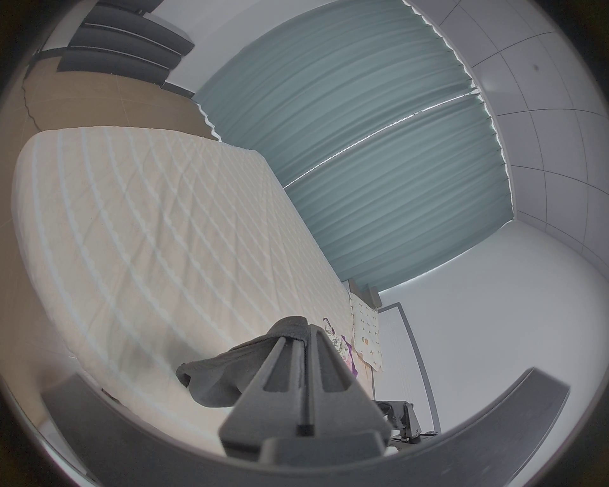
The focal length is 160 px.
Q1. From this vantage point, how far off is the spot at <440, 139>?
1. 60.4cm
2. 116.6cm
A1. 2

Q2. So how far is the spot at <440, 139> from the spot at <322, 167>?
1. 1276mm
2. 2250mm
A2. 1

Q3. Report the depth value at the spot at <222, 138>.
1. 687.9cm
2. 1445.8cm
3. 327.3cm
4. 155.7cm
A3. 4

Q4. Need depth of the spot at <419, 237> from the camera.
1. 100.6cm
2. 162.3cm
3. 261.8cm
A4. 2

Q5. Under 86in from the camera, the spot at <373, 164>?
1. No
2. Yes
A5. 2

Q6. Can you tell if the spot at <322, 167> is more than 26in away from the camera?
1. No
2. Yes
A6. 2

